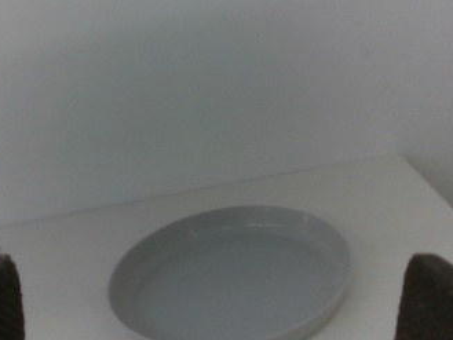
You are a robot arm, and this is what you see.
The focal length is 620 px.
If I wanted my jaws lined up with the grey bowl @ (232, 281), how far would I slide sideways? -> 3.4 centimetres to the right
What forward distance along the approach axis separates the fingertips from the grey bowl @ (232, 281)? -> Approx. 31.7 centimetres
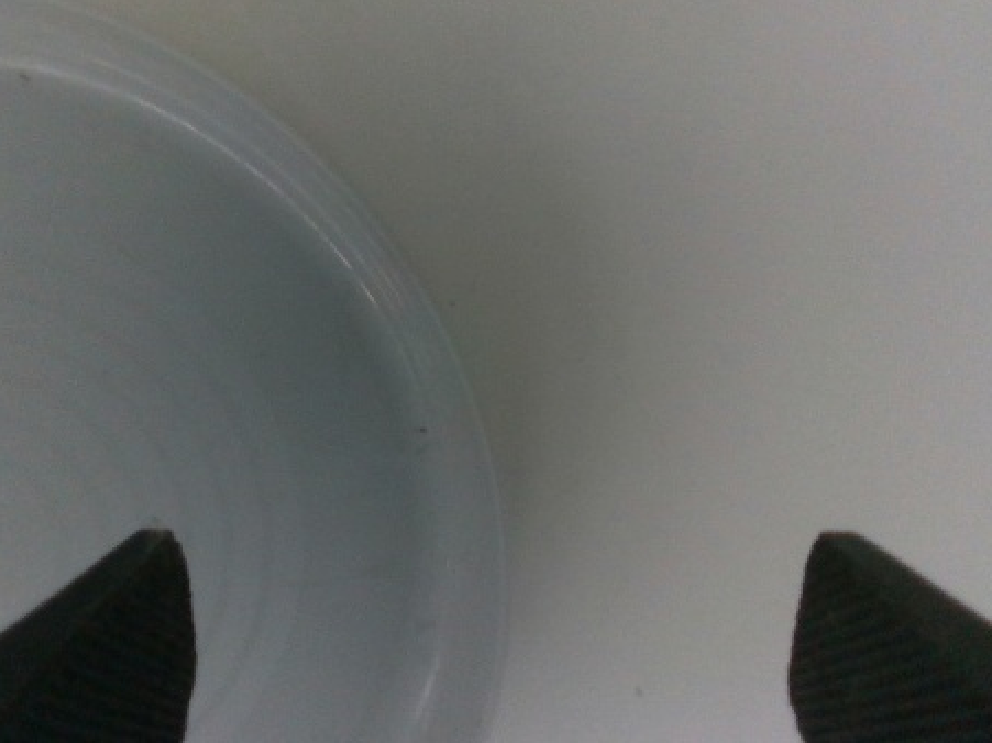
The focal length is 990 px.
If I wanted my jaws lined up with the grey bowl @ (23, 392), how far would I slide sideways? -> 8.0 centimetres to the left
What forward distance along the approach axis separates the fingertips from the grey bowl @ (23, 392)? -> Approx. 6.1 centimetres
